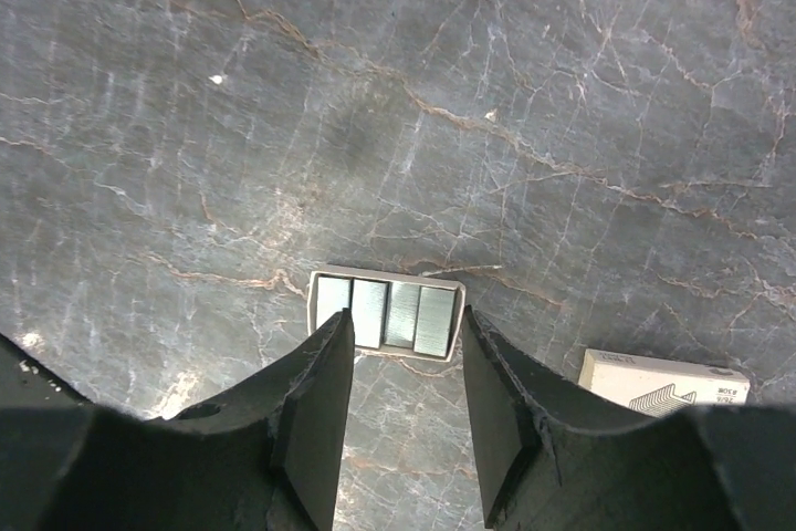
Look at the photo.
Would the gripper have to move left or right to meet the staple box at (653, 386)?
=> Should be right.
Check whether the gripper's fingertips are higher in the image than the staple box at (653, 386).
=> Yes.
